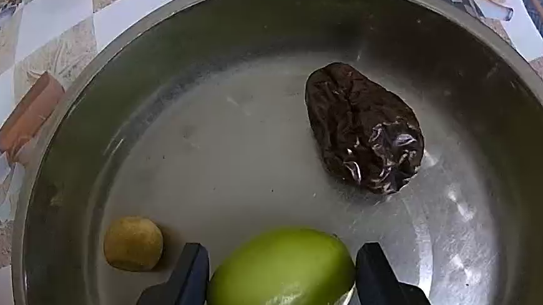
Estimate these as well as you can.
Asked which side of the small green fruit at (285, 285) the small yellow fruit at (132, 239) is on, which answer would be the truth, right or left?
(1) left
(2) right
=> (1) left
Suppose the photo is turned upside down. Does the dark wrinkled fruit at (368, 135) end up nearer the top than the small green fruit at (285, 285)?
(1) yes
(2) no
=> (2) no
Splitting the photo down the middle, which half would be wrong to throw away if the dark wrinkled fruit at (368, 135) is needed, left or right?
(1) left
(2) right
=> (2) right
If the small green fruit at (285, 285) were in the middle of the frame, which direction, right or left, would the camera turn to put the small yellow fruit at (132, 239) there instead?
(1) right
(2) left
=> (2) left
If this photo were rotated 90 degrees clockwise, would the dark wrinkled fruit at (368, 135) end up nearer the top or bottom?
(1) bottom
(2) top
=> (1) bottom
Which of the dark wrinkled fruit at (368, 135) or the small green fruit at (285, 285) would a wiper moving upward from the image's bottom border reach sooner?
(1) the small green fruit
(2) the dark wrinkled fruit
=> (1) the small green fruit
